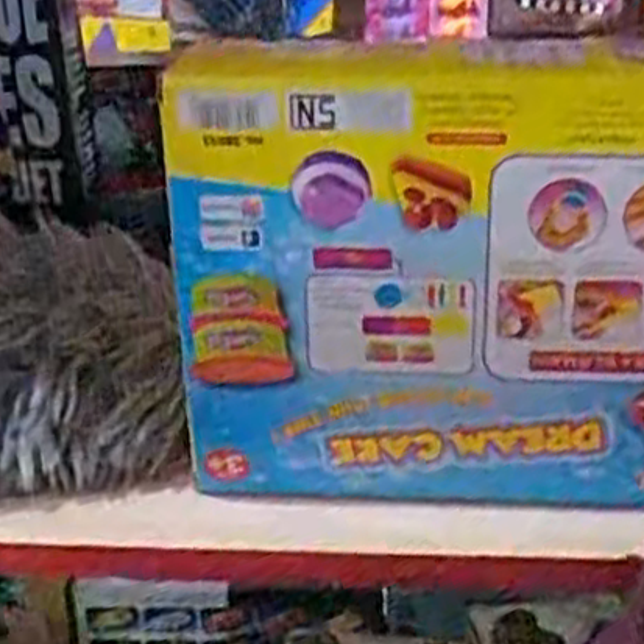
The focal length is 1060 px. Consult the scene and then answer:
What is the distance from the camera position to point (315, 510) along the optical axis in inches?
17.56

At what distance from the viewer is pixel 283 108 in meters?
0.379

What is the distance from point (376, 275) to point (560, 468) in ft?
0.367

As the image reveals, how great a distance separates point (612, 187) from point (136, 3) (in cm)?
105.6

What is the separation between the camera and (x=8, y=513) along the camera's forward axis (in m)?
0.453

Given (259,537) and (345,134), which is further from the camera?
(259,537)

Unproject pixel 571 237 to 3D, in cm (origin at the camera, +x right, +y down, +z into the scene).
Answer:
(9.1, -3.1, 38.4)

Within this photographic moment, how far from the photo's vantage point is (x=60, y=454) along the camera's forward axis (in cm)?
45.4

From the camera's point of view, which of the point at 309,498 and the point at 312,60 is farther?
the point at 312,60

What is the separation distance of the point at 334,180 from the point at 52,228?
0.631 feet

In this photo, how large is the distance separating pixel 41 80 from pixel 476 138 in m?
0.229

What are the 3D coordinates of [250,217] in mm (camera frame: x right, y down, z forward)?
(-27, -39, 396)

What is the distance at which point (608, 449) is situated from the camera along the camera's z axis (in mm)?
423

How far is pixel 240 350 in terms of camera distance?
420mm

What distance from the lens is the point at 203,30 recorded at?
141.4 centimetres

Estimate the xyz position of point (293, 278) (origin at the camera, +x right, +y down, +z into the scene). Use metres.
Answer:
(-0.011, -0.017, 0.406)

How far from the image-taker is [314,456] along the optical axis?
0.440m

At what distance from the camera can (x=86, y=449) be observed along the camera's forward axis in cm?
45.8

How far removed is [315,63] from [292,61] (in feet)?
0.135

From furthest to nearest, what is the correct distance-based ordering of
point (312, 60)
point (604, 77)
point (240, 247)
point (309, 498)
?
point (312, 60)
point (309, 498)
point (240, 247)
point (604, 77)

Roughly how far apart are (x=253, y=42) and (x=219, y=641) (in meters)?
0.889

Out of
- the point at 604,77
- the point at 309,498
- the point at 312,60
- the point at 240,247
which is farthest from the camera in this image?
the point at 312,60

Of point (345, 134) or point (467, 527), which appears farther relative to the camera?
point (467, 527)
